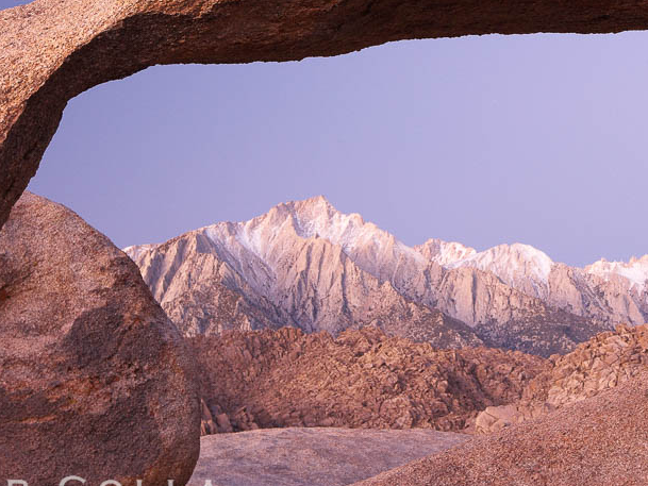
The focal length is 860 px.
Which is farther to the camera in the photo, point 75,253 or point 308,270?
point 308,270

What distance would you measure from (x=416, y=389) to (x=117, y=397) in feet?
34.2

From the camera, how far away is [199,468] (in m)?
9.50

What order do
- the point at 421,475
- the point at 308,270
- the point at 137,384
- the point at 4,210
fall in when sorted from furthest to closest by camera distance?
1. the point at 308,270
2. the point at 137,384
3. the point at 421,475
4. the point at 4,210

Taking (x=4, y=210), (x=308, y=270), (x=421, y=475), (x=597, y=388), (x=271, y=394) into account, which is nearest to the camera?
(x=4, y=210)

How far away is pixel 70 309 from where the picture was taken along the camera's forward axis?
524cm

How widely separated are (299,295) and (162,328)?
26.9 m

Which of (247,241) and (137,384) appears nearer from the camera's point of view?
(137,384)

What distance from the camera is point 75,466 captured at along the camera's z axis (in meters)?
4.93

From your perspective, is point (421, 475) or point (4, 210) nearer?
point (4, 210)

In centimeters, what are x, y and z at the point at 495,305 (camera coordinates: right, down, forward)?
(641, 235, 3167)

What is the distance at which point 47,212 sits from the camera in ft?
18.3

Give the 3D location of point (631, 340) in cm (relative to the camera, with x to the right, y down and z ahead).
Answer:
(472, 151, 1268)

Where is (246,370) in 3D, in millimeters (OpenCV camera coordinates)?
(-1430, 2433, 16757)

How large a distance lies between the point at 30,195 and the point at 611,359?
29.9ft

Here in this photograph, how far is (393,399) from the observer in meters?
14.6

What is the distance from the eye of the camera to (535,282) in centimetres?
3645

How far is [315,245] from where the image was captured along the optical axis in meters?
34.0

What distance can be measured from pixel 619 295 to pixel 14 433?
34.3 m

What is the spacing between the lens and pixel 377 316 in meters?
29.3

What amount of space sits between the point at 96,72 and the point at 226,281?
26811 mm

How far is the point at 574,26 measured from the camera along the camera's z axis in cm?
319

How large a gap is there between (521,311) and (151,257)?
43.1 feet
